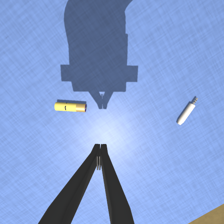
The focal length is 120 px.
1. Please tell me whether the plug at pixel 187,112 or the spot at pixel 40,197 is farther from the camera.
The spot at pixel 40,197
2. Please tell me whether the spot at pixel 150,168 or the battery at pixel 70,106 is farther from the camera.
The spot at pixel 150,168
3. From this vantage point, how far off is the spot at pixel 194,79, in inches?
Around 8.1 inches
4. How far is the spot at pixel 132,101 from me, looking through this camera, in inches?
Around 8.2 inches
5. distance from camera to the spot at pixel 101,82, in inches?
Around 7.9 inches
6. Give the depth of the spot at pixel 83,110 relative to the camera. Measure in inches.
Around 7.6 inches
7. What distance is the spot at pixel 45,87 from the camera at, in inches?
Around 7.8 inches
